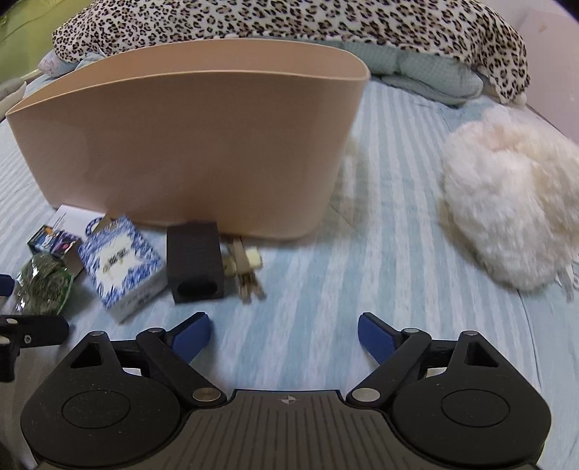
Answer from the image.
Say the depth of the surface at (333, 304). [inches] Leave out the unit.
6.4
Is the surface at (87, 171) nearer the camera than the leopard-print blanket at (289, 21), or is it the reverse? Write "not visible" for anything that's not in the picture.
surface at (87, 171)
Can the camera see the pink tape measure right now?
no
Find the fluffy white cushion. Give the pixel, then the depth in inches. Write "not visible" for anything that's not in the picture.
(507, 209), 6.0 inches
the depth at the surface at (215, 371), in inches? Leave out the unit.
5.1
